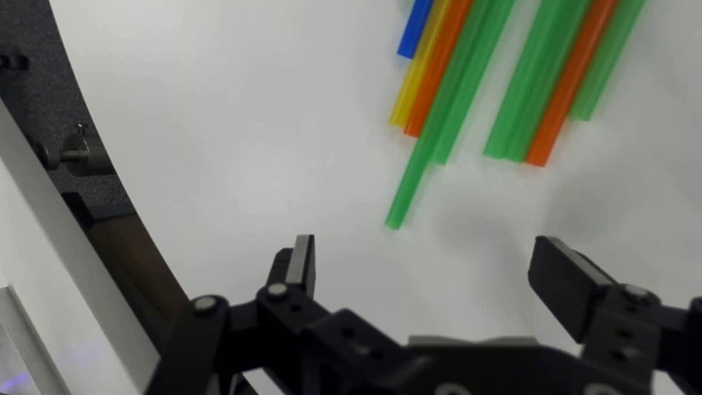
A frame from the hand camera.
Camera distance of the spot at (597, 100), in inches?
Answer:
6.0 in
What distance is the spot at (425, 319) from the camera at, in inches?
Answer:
7.6 in
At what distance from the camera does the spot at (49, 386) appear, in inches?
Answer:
11.2 in
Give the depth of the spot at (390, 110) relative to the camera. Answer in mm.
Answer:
187 mm
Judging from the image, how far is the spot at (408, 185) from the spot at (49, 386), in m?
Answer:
0.304 m
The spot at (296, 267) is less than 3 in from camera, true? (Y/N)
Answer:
N
